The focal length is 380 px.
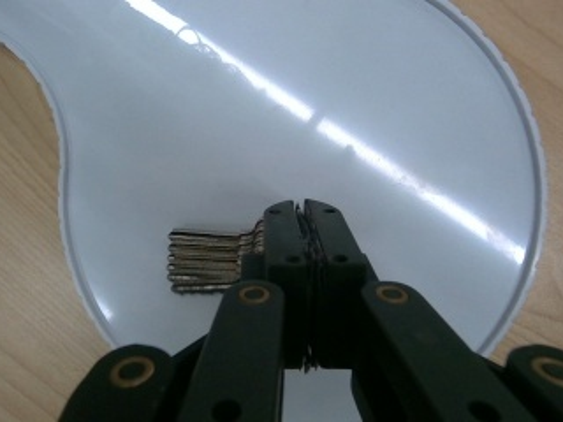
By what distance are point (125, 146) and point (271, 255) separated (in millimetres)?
86

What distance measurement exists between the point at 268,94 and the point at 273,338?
101 millimetres

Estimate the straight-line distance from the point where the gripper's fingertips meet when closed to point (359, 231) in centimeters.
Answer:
3.7

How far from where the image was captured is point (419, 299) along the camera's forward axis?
0.237ft

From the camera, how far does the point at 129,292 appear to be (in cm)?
14.5

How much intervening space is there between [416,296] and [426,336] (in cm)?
1.3

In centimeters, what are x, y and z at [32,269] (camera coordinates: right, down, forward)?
(-10.3, 2.4, 15.3)

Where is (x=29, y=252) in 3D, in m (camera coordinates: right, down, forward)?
(-0.104, 0.017, 0.152)

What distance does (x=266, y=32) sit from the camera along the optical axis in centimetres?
13.8

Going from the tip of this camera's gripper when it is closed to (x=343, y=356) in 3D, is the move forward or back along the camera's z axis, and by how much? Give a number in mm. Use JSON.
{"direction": "back", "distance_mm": 29}

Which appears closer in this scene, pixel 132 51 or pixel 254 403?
pixel 254 403

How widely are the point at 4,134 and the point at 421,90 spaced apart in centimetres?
16.2

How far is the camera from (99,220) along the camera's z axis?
0.469 feet

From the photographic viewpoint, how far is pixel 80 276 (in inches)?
5.66

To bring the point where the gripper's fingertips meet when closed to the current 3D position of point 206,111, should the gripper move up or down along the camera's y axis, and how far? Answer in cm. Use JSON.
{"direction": "up", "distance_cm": 4.5}

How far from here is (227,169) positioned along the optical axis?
14.2cm

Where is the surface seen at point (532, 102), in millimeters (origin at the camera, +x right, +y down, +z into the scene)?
(90, -39, 140)

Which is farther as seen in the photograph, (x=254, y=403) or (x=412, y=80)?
(x=412, y=80)

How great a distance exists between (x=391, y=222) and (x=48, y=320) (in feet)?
0.471

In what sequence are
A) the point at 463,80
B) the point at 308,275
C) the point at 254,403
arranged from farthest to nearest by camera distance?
the point at 463,80 > the point at 308,275 > the point at 254,403

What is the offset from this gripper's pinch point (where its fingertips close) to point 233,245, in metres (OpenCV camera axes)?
(-0.022, 0.004, 0.029)

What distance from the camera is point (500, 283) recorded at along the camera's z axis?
0.135 meters

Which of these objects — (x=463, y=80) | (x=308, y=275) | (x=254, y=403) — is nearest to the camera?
(x=254, y=403)

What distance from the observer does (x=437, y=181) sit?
136 millimetres

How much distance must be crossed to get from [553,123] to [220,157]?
12.0 centimetres

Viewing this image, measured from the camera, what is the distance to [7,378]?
0.514ft
